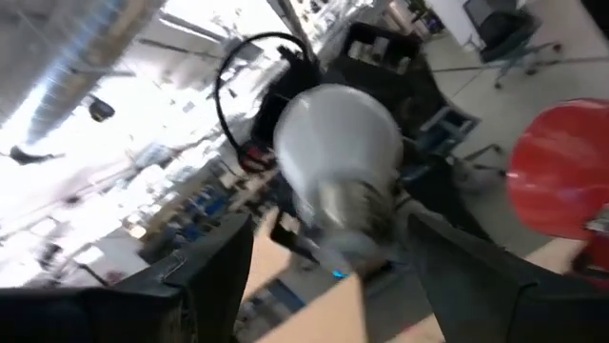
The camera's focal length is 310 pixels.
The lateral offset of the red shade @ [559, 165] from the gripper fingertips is 19 cm right.
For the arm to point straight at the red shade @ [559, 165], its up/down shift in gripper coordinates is 2 cm down.
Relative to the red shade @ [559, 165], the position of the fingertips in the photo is lower.
